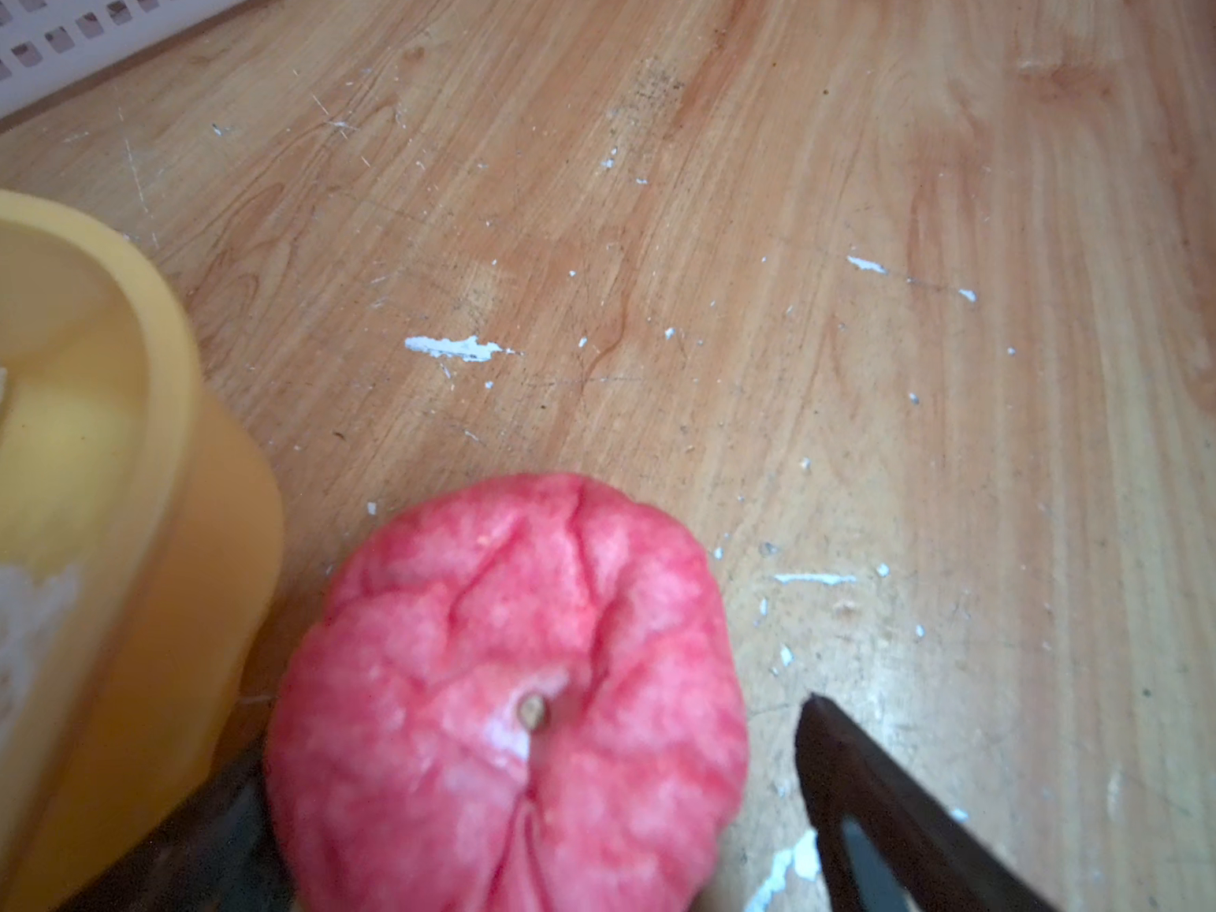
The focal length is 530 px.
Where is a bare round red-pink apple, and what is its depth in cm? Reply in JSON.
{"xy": [507, 732], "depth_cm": 7.2}
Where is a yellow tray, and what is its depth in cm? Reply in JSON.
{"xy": [87, 503], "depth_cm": 13.1}
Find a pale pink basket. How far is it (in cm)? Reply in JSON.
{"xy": [13, 20], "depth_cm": 16.5}
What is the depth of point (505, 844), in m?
0.07
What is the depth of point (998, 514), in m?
0.14
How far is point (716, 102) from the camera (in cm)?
21.3
